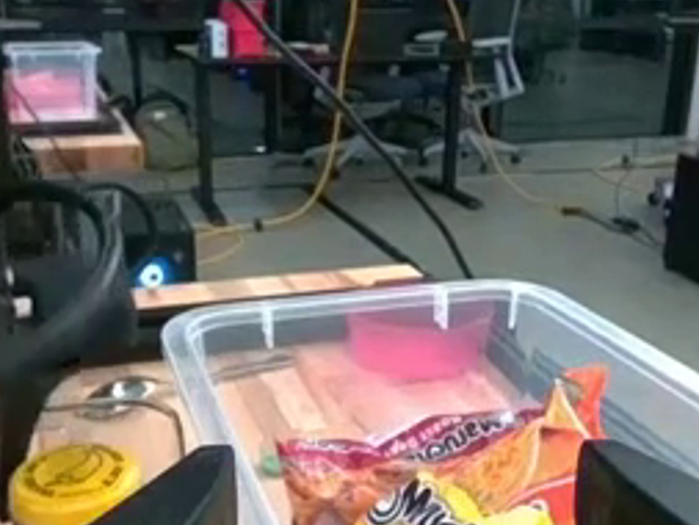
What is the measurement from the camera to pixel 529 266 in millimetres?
3675

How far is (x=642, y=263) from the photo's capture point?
373.5 cm

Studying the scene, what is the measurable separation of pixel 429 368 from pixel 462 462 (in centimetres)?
10.6

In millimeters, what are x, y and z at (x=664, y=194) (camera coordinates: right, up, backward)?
(1491, 316, -4332)

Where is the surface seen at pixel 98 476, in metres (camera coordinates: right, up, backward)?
(-0.094, -0.080, -0.330)

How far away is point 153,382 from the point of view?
26.02 inches

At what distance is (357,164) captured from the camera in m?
4.918

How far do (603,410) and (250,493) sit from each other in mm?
182

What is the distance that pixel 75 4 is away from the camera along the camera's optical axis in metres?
4.246

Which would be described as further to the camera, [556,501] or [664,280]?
[664,280]

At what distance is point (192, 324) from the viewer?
1.223 ft

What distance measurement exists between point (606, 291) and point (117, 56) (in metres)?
2.616

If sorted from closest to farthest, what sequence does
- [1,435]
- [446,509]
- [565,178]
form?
[446,509], [1,435], [565,178]

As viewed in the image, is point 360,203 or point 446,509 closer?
point 446,509

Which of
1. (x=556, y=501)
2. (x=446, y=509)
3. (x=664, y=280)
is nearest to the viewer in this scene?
(x=446, y=509)

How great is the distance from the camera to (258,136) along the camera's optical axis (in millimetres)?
4795

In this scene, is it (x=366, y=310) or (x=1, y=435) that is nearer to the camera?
(x=1, y=435)

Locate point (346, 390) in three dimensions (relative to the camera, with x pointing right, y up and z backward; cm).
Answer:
(-0.1, -6.1, -42.4)

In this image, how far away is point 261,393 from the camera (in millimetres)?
397

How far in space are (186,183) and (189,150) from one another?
0.700 ft

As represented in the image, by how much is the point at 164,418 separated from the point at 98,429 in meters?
0.045

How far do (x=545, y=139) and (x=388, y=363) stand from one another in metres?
5.015

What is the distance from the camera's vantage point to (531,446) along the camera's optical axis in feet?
1.065
